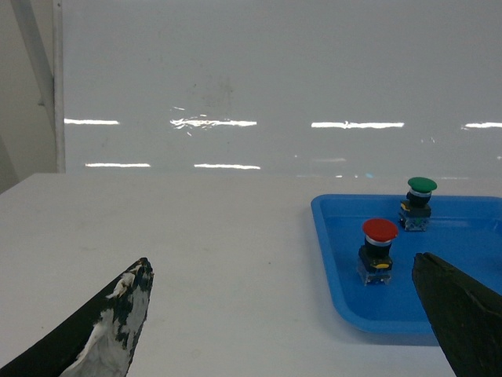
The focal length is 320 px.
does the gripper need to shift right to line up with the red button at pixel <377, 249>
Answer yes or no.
Yes
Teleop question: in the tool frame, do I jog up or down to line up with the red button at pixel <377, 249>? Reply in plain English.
Move the gripper down.
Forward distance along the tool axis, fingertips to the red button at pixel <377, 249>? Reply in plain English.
19.5 cm along the approach axis.
